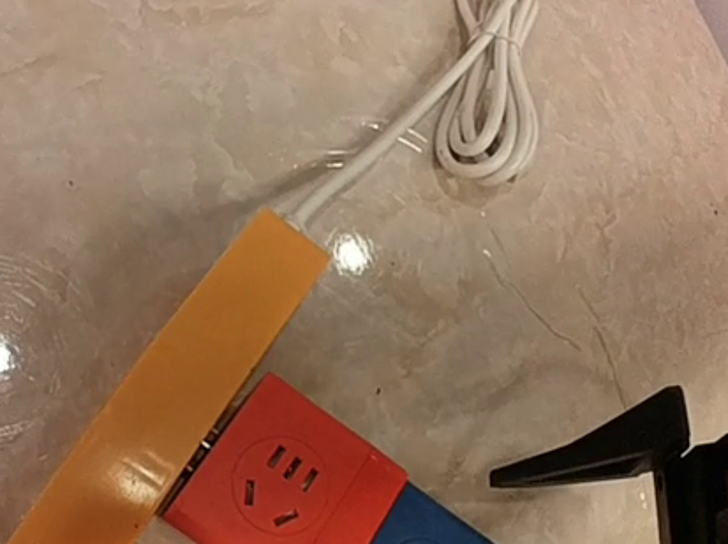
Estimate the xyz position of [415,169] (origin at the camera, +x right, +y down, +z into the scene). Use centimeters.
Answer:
(2.7, -5.4, 32.7)

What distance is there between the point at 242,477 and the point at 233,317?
52 millimetres

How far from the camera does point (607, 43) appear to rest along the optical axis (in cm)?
47.6

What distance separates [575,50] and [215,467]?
41.0cm

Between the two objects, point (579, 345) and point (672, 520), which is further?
point (579, 345)

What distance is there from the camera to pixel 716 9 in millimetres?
684

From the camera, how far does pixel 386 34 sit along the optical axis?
1.136ft

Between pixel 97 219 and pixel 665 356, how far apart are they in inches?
14.32

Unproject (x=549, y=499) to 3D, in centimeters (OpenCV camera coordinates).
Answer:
(10.1, 12.1, 31.1)

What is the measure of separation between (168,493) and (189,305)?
60mm

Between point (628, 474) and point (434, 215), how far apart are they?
6.41 inches

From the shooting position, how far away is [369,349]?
282 mm

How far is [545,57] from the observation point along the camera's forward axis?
1.377ft

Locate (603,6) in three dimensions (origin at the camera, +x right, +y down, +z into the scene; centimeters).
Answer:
(21.4, -23.9, 49.6)

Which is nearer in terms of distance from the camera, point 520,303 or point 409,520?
point 409,520

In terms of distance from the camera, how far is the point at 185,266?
0.825ft

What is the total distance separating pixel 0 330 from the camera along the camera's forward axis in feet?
0.679

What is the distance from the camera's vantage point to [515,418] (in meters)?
0.314

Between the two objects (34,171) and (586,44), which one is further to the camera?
(586,44)

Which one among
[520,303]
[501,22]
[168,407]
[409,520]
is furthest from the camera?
[501,22]

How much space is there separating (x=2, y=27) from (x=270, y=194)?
150 mm

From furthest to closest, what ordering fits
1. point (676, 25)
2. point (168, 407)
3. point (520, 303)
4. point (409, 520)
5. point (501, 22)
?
1. point (676, 25)
2. point (501, 22)
3. point (520, 303)
4. point (409, 520)
5. point (168, 407)

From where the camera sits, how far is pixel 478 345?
314 mm
